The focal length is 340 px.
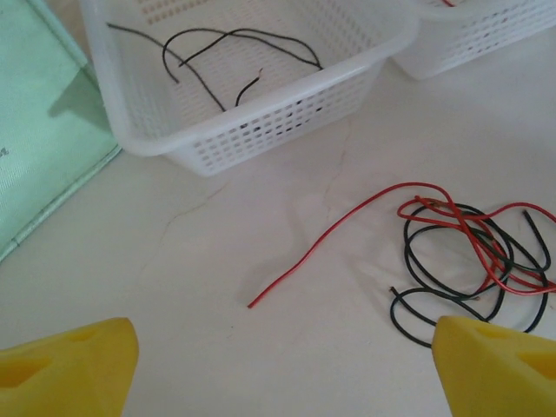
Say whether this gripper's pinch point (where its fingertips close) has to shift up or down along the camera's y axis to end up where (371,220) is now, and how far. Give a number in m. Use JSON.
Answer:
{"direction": "up", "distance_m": 0.024}

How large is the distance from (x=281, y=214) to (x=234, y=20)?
0.31m

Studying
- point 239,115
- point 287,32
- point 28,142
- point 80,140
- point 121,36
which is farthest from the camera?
point 287,32

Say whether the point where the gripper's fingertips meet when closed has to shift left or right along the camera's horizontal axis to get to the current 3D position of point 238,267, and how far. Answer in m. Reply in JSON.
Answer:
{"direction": "left", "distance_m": 0.038}

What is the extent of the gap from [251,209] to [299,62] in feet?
0.65

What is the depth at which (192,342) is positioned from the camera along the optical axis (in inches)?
11.15

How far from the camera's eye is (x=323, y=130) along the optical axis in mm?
365

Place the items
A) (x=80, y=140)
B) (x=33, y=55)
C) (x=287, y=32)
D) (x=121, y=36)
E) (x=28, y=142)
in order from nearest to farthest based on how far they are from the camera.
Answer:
(x=33, y=55) → (x=28, y=142) → (x=80, y=140) → (x=121, y=36) → (x=287, y=32)

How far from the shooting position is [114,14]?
0.40 metres

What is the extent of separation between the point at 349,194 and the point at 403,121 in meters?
0.10

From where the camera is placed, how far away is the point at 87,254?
13.21 inches

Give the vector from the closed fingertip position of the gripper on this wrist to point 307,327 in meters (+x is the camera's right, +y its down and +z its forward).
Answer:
(0.022, 0.062, 0.183)

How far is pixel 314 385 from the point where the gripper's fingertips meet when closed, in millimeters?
192

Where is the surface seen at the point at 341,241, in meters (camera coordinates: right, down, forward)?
(0.057, 0.030, 0.306)

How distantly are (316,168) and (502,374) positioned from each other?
28.8 centimetres

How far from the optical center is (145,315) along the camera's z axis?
300mm

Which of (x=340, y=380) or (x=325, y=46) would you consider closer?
(x=340, y=380)

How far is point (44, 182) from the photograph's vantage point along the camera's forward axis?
13.09 inches

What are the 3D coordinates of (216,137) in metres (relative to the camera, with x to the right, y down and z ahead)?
(-0.049, -0.056, 0.273)

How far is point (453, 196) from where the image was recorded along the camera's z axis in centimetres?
31.0

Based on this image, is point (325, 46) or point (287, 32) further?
point (287, 32)

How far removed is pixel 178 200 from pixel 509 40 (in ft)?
1.28

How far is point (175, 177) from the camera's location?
1.196ft

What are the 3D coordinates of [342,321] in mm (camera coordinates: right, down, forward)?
(52, 91, 274)

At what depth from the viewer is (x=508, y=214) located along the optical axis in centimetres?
29.5

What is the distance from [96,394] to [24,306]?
318 millimetres

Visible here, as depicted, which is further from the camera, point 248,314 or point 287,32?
point 287,32
